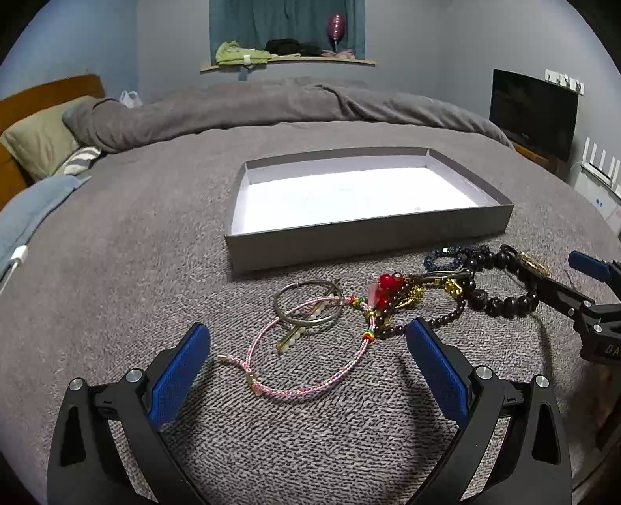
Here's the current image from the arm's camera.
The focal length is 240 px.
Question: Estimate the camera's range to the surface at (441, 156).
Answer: 31.6 cm.

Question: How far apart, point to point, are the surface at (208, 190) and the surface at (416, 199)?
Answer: 27.8 cm.

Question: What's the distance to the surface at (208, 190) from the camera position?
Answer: 31.5 cm.

